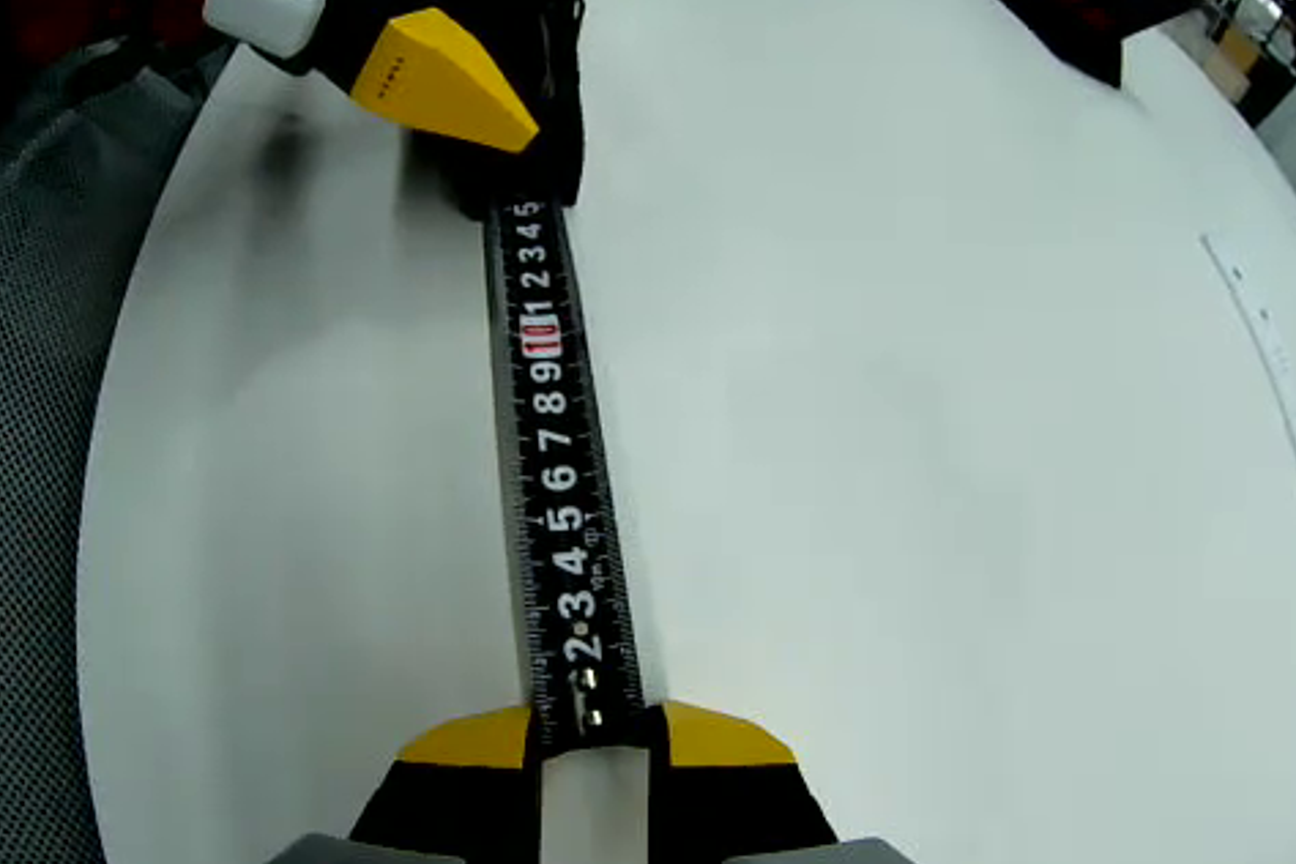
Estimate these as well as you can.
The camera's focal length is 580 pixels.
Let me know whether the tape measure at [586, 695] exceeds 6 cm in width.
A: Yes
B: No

B

